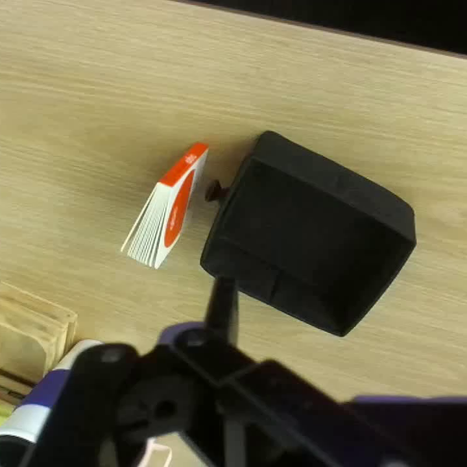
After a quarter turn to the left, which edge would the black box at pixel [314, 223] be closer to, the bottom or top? top
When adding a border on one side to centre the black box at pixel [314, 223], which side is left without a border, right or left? left
